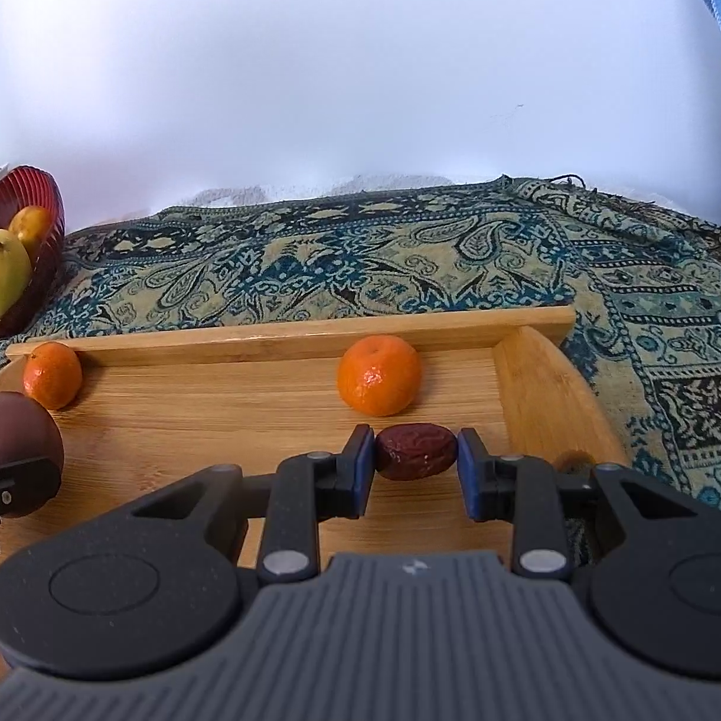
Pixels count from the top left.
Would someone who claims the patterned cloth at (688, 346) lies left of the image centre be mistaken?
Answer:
yes
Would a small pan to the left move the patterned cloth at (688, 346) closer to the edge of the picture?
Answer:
yes
